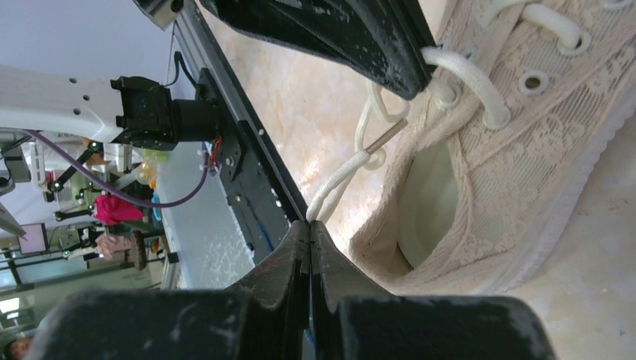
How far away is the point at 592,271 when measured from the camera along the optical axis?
0.498 ft

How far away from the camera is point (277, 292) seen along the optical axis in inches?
2.76

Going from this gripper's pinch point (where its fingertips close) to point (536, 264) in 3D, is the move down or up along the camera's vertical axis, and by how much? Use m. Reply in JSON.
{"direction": "down", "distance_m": 0.021}

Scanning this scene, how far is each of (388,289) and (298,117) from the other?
23.4cm

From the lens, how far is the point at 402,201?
162mm

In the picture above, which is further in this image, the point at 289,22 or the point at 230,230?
the point at 230,230

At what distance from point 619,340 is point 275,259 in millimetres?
166

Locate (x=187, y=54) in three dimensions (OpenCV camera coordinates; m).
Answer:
(-0.250, -0.245, 0.617)

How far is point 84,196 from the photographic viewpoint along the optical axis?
8.794 feet

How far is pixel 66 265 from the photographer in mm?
3367

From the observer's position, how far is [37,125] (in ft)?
1.107

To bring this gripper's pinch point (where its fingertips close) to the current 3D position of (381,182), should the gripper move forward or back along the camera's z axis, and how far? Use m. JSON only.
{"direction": "forward", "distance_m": 0.107}

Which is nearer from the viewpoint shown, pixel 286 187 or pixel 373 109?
pixel 373 109

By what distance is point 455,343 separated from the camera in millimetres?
30

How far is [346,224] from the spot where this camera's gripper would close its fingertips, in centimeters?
15.0

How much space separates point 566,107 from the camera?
0.346 feet

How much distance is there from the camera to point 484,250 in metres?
0.129

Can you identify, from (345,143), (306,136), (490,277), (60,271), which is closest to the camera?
(490,277)

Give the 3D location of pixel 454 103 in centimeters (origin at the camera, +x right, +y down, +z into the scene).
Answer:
(5.0, -2.9, 11.9)

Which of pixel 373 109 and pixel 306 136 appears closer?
pixel 373 109

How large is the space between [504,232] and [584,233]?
0.206ft

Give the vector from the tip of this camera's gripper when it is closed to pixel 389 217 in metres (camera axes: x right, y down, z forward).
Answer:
(0.040, -0.003, 0.015)

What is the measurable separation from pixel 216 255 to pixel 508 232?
0.536 m

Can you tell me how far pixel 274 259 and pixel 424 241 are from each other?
4.18 inches

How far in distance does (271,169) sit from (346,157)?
0.151 meters

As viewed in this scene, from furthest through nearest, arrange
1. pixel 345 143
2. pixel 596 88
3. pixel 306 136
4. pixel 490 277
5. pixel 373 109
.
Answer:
pixel 306 136 > pixel 345 143 > pixel 373 109 > pixel 490 277 > pixel 596 88

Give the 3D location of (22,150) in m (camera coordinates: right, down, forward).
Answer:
(-0.656, -0.071, 0.711)
